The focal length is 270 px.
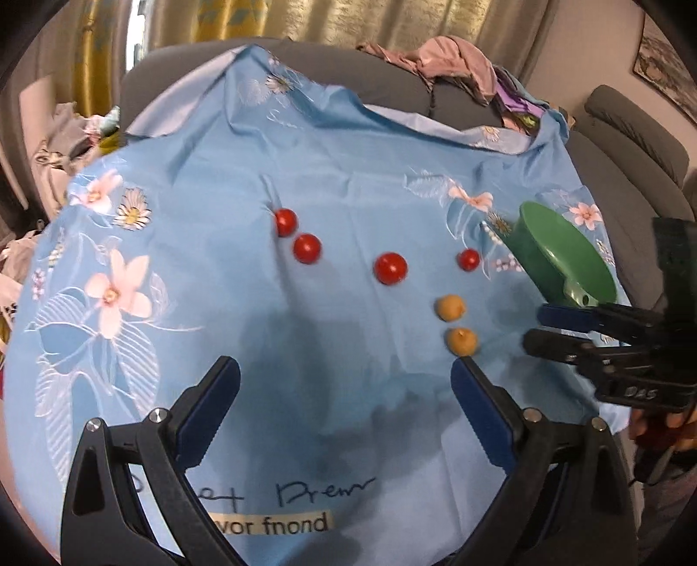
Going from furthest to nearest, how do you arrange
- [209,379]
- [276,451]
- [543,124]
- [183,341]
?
[543,124] > [183,341] > [276,451] > [209,379]

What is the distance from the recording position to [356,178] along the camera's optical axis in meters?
0.326

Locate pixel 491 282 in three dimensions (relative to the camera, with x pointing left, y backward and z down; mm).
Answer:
(-173, -292, -2)

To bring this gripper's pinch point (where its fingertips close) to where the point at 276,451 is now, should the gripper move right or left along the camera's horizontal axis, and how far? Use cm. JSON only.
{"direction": "left", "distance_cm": 4.5}

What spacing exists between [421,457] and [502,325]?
0.178 metres

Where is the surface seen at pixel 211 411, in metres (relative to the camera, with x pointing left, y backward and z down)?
(0.049, -0.078, 0.045)

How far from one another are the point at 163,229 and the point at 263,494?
0.257 metres

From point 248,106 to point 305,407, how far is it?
1.701 ft

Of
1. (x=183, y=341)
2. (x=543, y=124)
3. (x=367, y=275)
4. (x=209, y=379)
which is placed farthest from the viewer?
(x=543, y=124)

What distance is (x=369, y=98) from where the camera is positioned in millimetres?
506

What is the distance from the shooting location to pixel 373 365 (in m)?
0.196

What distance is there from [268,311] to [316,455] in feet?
0.349

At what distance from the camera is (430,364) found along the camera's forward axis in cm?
20.7

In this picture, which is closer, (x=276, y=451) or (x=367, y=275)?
(x=276, y=451)

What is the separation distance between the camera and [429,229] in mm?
334

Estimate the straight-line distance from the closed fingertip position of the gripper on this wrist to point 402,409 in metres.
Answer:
0.056

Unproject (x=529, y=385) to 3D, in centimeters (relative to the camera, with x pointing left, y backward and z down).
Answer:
(-17.3, -19.9, 9.7)

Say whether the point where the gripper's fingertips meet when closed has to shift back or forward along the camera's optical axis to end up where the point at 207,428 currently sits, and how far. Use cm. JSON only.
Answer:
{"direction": "back", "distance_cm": 5.9}

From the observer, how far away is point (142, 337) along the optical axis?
158 millimetres

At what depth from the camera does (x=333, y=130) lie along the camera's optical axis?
1.649 feet

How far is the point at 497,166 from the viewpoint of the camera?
55.0cm

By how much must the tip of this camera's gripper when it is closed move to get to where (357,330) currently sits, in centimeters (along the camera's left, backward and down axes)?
(-0.7, -8.5, 0.3)

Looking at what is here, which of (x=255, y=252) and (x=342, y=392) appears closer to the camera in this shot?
(x=342, y=392)

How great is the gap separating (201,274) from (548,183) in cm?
92.1

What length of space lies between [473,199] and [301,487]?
454 millimetres

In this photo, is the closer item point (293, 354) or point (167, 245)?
point (293, 354)

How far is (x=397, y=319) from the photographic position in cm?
23.2
